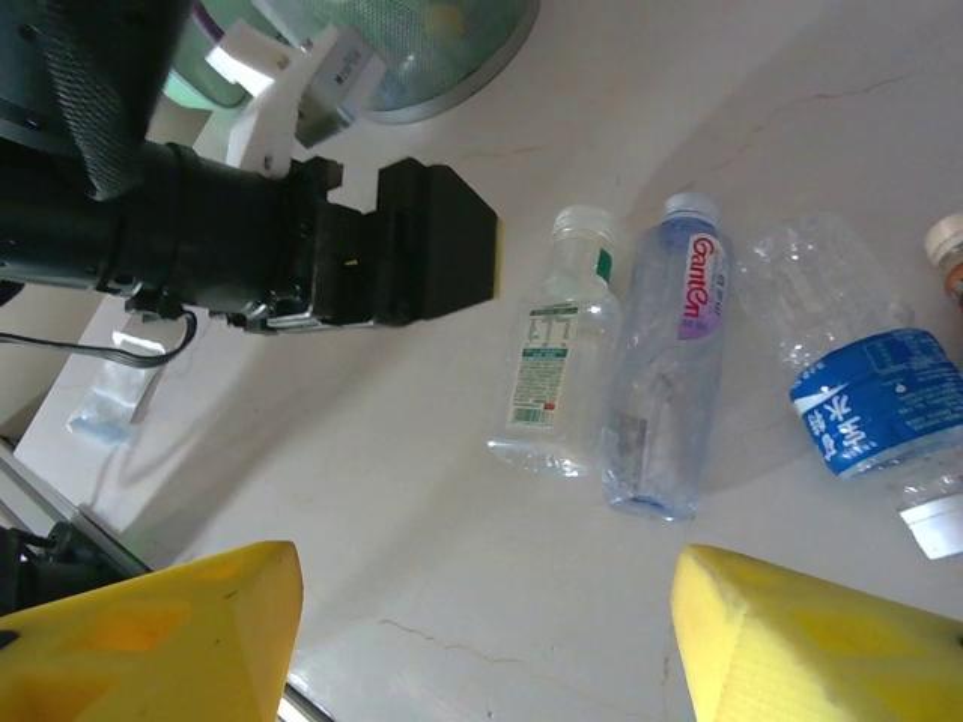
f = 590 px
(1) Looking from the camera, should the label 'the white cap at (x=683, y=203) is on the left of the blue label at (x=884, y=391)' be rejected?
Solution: no
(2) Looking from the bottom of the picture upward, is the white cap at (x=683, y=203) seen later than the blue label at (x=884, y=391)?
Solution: yes
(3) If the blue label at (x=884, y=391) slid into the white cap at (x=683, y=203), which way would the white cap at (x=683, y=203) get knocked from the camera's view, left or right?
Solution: left
